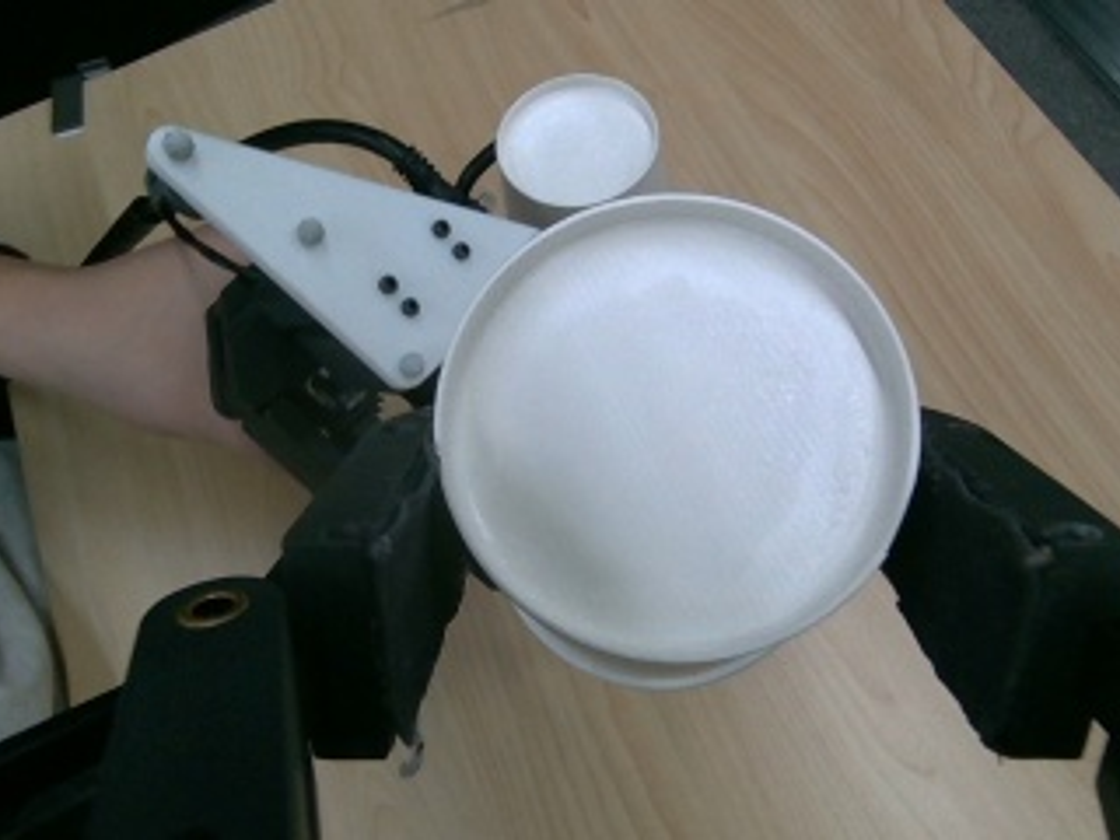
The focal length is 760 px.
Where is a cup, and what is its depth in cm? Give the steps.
Position in the image: (579, 131)
Edge pixels: (502, 167), (652, 119)
Size in the image = sqrt((652 - 502)^2 + (167 - 119)^2) = 157 px
True size ≈ 5.2 cm
Depth = focal length * true size / size in the image = 760 * 5.2 / 157 = 25.2 cm
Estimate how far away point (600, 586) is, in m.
0.082
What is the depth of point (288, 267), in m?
0.167
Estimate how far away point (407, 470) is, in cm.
8.0
